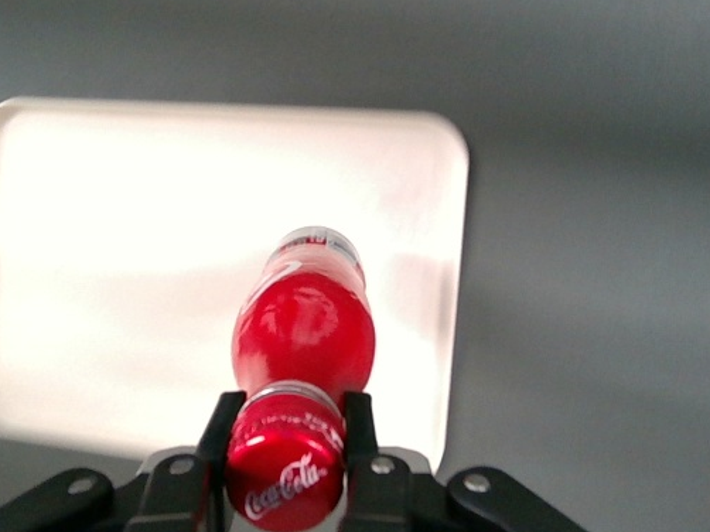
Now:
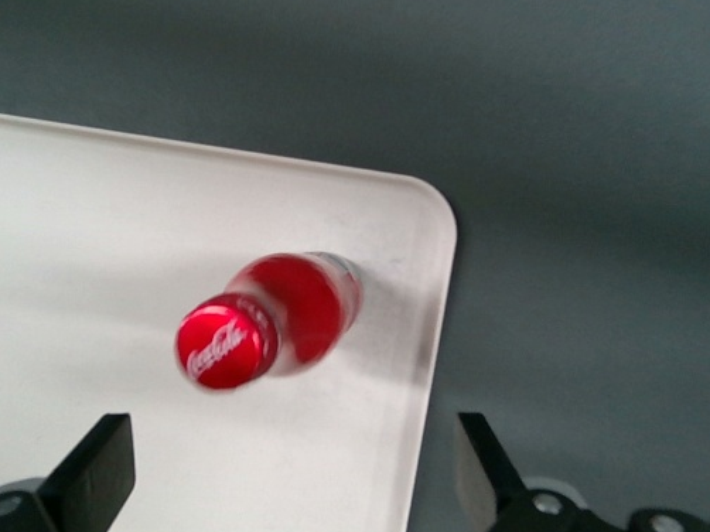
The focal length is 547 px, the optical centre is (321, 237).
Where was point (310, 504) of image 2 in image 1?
hidden
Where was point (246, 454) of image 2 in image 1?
hidden
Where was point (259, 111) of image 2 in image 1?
[289, 76]
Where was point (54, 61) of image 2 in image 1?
[110, 53]
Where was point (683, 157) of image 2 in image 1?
[665, 75]
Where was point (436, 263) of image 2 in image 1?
[453, 191]
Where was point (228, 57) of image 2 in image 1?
[257, 32]
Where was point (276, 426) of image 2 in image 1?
hidden
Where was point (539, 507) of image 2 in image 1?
on the gripper
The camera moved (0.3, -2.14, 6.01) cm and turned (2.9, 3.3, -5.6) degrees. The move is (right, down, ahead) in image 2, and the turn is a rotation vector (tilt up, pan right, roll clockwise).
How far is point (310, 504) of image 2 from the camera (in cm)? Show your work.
Match in image 1: hidden, so can't triangulate
Depth ≈ 34.5 cm
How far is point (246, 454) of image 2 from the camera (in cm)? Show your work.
Match in image 1: hidden, so can't triangulate
Depth ≈ 34.9 cm
